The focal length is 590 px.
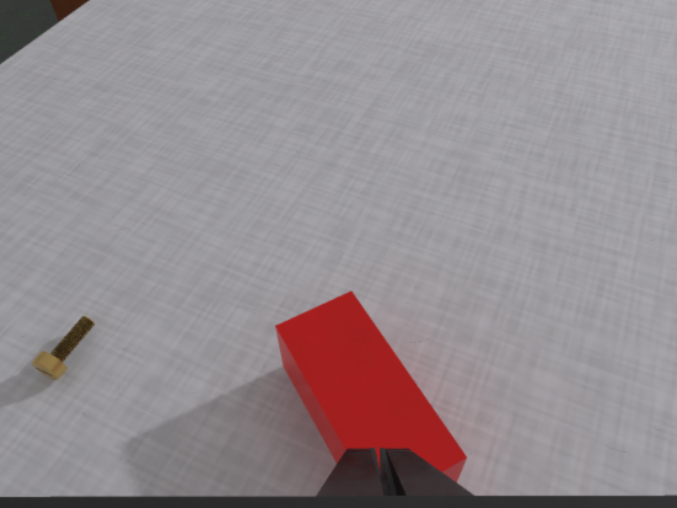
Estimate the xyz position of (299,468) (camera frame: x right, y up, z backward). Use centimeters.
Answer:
(-1.8, -9.6, -26.3)

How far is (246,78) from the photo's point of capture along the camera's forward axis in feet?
1.487

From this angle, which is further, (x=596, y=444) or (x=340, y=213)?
(x=340, y=213)

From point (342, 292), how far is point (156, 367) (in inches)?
4.10

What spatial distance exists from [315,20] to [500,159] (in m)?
0.218

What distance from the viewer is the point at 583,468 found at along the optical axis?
0.260 metres

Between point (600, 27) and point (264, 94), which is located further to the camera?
point (600, 27)

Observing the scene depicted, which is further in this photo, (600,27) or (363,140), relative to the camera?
(600,27)

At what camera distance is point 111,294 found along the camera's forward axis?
12.86 inches

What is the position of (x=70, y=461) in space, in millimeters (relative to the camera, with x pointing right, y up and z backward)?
(-122, -95, -267)

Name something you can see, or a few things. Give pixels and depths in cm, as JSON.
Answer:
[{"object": "bolt", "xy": [62, 351], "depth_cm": 29.2}, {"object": "block", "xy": [361, 386], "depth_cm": 24.6}]

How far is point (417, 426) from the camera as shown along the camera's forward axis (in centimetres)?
23.4

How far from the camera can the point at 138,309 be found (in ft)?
1.049

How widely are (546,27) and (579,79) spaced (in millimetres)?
73

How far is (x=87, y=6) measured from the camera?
526mm

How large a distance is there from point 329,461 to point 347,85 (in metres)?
0.285

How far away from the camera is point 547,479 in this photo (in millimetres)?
257

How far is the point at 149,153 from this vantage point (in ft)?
1.315
